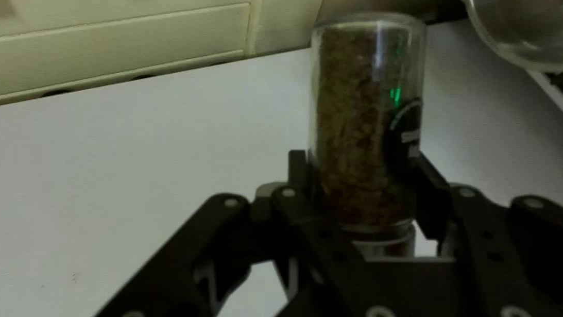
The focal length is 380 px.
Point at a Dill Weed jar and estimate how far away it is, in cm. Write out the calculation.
Pixel: (369, 44)
Edge pixels: (310, 131), (419, 136)
Size in pixels = √((419 − 310)² + (136 − 131)²) = 109 px
Real size ≈ 3.8 cm
Depth = focal length × real size ÷ size in pixels = 380 × 3.8 ÷ 109 = 13.2 cm
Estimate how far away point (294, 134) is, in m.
0.424
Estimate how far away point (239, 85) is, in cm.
44.5
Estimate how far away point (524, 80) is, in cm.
52.1
